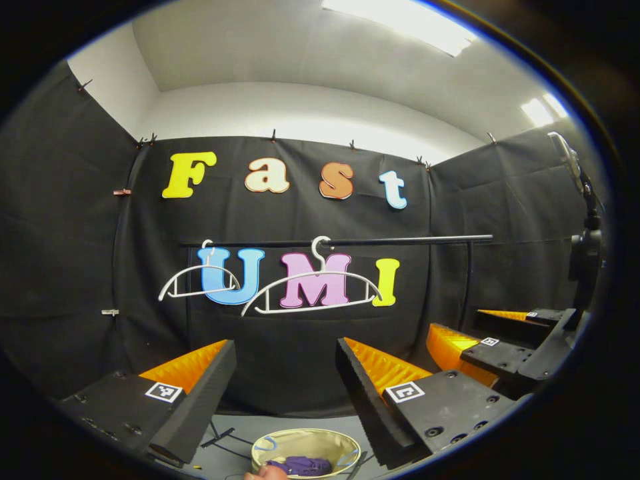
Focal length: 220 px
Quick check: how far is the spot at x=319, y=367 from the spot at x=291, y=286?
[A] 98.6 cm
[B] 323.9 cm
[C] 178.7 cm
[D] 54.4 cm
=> [D]
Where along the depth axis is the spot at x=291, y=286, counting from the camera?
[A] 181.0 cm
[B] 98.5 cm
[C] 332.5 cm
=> [B]
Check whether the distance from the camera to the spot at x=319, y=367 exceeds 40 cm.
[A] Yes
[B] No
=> [A]
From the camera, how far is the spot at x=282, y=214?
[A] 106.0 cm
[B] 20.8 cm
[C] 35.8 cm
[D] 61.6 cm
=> [A]
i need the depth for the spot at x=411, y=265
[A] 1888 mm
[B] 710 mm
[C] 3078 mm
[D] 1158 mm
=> [D]
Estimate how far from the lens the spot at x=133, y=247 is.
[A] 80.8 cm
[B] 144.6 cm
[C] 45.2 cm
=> [A]
